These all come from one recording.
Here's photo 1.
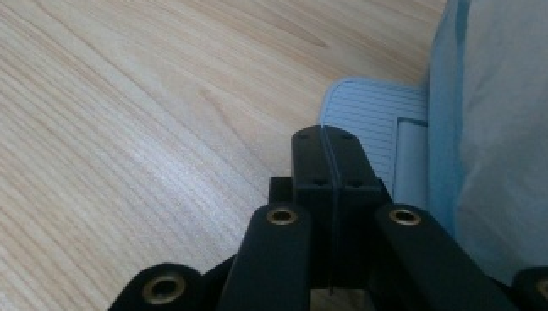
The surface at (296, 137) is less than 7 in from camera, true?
Yes
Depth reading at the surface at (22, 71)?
About 5.4 in
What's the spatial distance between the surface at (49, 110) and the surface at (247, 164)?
About 2.8 in
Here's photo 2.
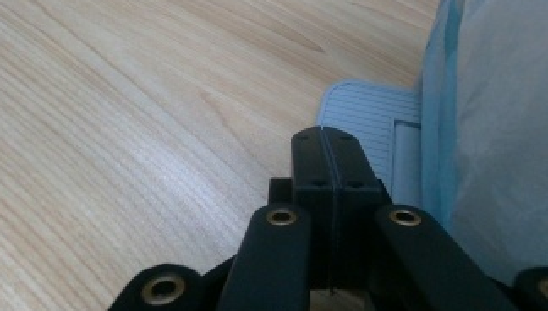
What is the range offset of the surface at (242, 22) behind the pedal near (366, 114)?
About 1.6 in
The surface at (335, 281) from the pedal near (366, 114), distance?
About 2.8 in
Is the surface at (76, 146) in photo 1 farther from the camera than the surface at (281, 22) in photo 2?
No
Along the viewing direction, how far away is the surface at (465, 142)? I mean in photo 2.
About 3.2 in
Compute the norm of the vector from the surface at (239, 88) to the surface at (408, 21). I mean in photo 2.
About 4.3 in
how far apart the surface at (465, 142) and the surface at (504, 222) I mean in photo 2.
About 0.7 in
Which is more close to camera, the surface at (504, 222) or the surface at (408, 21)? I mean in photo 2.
The surface at (504, 222)
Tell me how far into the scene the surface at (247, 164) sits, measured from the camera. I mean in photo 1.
About 5.0 in
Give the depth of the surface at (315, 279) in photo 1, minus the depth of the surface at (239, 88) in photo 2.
-2.8 in
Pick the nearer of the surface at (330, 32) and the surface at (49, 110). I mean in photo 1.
The surface at (49, 110)
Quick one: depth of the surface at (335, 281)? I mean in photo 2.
About 3.2 in
